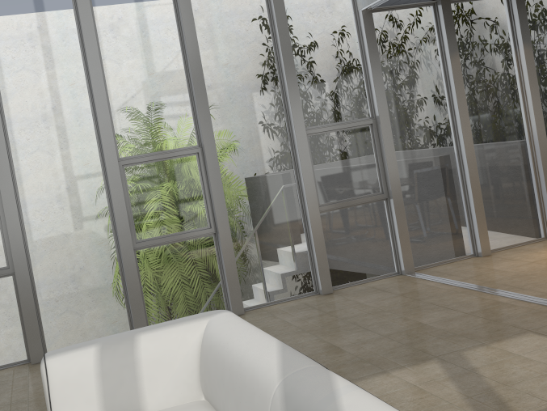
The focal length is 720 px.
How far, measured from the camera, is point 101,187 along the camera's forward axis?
6.41 m

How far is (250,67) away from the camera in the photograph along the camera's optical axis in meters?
6.85

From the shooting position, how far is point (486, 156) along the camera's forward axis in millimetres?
7718

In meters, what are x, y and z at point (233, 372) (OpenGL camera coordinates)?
(-0.16, -0.65, -2.83)

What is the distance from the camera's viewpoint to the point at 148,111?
257 inches

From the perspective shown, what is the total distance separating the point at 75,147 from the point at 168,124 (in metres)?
0.87

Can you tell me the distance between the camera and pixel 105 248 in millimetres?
6433

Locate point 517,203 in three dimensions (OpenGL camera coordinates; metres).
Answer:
(2.63, 0.03, -7.85)

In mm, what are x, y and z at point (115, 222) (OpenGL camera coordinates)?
(-1426, -156, -6412)

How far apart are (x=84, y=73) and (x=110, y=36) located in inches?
16.2

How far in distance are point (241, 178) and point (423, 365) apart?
2.93m

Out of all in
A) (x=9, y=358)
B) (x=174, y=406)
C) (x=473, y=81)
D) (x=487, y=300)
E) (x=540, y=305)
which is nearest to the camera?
(x=174, y=406)

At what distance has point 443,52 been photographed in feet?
24.6

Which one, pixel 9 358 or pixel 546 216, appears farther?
pixel 546 216

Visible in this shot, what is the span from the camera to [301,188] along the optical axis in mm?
6997

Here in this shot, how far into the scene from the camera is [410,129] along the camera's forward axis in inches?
292

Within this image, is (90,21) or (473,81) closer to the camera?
(90,21)

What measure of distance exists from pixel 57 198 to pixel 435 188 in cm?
380

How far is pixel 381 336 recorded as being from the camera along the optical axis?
17.2ft

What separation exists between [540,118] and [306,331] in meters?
3.83

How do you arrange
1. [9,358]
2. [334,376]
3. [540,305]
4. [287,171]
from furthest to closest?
1. [287,171]
2. [9,358]
3. [540,305]
4. [334,376]

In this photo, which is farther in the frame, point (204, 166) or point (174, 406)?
point (204, 166)

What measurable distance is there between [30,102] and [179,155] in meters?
1.41
